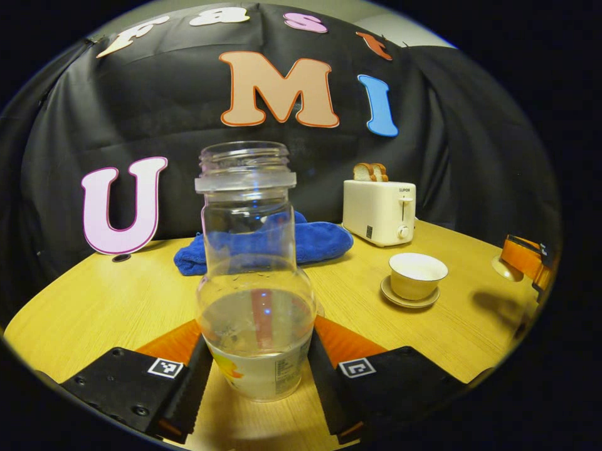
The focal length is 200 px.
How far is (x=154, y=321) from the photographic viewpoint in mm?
161

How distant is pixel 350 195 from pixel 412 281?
0.37m

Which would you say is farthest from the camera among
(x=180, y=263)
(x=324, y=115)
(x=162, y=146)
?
(x=324, y=115)

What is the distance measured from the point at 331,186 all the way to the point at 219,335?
0.57m

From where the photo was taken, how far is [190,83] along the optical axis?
0.34 meters

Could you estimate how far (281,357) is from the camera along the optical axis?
0.260 feet

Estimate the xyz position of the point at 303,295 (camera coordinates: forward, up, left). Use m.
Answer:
(0.089, -0.037, -0.002)

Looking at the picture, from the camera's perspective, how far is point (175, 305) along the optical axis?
7.92 inches

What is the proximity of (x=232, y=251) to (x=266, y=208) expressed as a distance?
0.02 meters

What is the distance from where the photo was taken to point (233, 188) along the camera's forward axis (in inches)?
2.79

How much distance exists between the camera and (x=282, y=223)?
0.267 feet

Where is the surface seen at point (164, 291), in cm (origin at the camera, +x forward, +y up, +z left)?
(22.8, -11.1, 19.3)

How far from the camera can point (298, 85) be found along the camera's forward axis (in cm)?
45.8

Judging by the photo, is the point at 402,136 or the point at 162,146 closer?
the point at 162,146

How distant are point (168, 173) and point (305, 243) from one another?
393 millimetres

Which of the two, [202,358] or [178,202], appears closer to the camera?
[202,358]

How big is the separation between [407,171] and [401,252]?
1.437 feet

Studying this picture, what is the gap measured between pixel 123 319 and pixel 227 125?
0.52 m

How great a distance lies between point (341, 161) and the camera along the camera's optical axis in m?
0.58

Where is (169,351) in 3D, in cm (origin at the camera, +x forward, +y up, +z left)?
(6.6, -7.4, 6.2)

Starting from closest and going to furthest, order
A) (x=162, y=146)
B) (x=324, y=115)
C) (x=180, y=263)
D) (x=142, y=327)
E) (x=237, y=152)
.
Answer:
(x=237, y=152), (x=142, y=327), (x=180, y=263), (x=162, y=146), (x=324, y=115)

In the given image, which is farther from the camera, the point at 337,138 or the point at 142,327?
the point at 337,138

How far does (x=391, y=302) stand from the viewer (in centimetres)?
21.5
